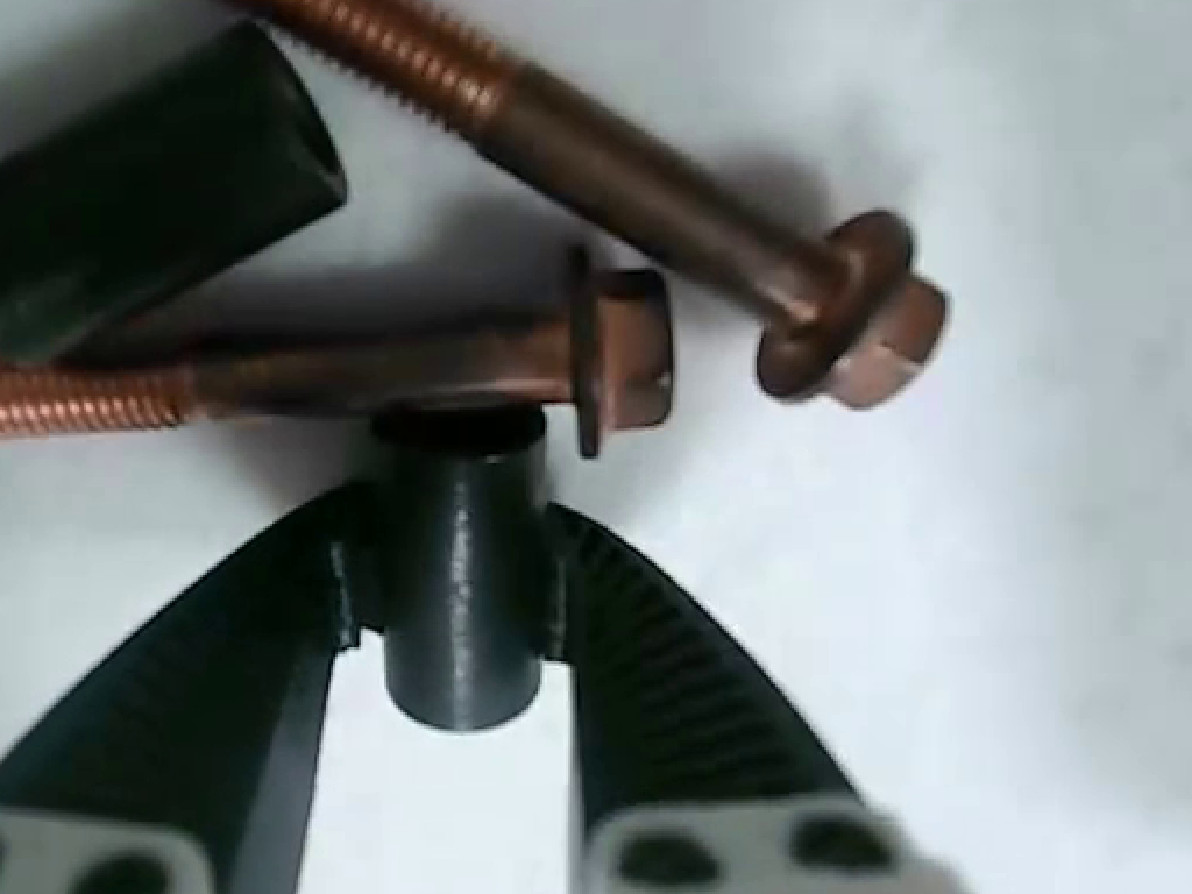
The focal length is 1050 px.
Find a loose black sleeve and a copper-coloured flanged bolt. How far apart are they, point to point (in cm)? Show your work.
Loose black sleeve: at (136, 192), depth ≈ 8.7 cm
Copper-coloured flanged bolt: at (322, 373), depth ≈ 10.3 cm
Gap in the image plane ≈ 2.0 cm
Depth gap = 10.3 − 8.7 = 1.6 cm
Distance = √(gap in the image plane² + depth gap²) = √(2.0² + 1.6²) = 2.6 cm
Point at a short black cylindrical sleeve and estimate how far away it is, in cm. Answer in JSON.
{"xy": [464, 597], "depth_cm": 10.4}
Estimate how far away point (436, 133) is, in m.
0.101
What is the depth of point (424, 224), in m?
0.105
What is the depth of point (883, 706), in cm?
12.8
